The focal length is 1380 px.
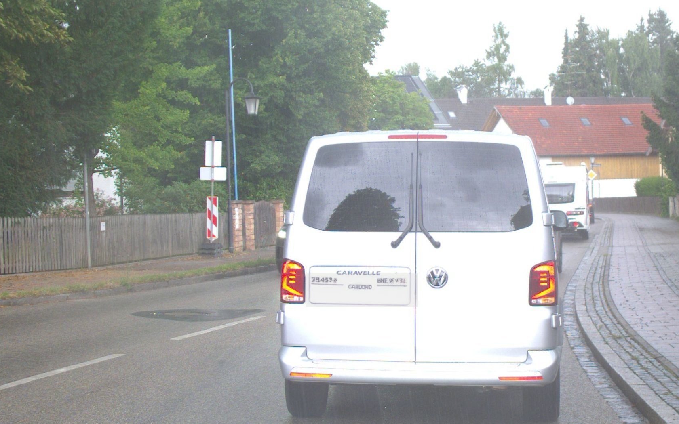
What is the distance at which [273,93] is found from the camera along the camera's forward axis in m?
41.8

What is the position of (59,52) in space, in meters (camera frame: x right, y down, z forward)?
(-4.88, -2.76, 24.13)

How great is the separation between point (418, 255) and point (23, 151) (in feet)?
55.1

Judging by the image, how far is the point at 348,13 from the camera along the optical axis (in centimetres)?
4544

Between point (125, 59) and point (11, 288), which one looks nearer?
point (11, 288)

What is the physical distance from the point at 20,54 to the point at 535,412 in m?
15.4

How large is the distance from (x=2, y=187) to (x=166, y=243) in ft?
23.4

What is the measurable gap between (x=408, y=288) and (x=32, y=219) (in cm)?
1715

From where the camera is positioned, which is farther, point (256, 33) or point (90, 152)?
point (256, 33)

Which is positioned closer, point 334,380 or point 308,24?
point 334,380

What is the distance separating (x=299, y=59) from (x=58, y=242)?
1790 cm

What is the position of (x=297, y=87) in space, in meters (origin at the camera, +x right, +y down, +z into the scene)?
(-1.31, -3.82, 42.83)

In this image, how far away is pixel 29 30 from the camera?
21638 millimetres

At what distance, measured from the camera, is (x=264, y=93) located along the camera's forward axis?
1639 inches

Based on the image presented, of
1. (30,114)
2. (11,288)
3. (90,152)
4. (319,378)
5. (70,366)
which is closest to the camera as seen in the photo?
(319,378)

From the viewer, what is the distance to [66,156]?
25707 millimetres

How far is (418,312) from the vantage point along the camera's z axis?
28.0ft

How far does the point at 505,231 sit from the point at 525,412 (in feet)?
3.60

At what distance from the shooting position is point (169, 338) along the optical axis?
14.8 metres

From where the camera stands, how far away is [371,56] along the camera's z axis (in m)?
49.3

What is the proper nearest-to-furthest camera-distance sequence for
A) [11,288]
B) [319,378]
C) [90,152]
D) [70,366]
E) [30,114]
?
[319,378] < [70,366] < [11,288] < [30,114] < [90,152]

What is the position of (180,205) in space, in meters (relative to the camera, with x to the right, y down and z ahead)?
(-4.18, -0.17, 36.37)

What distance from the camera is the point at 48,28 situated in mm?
22220
